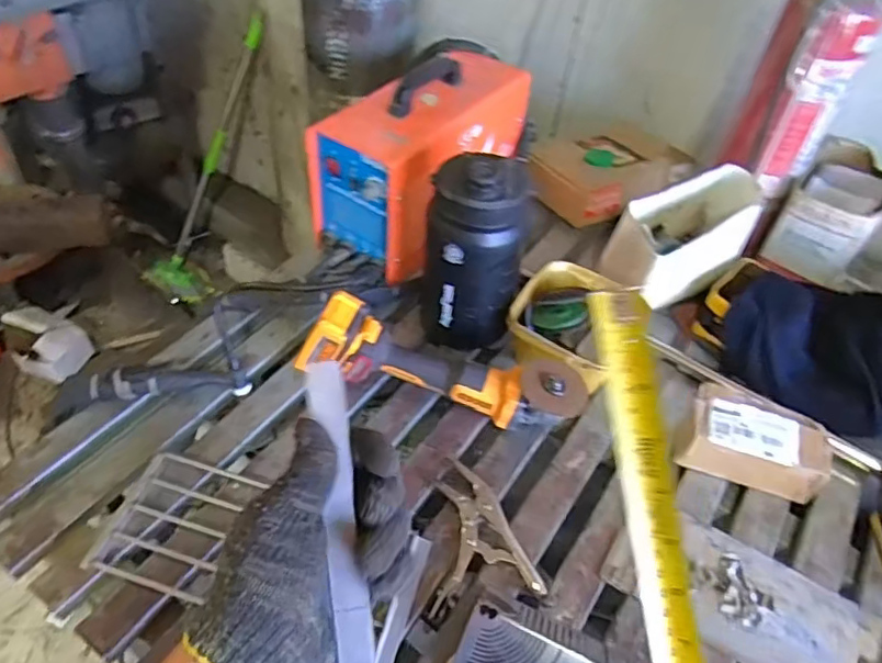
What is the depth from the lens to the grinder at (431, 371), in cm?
85.6
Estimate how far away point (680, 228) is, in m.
0.94
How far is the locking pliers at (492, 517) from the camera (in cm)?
77.9
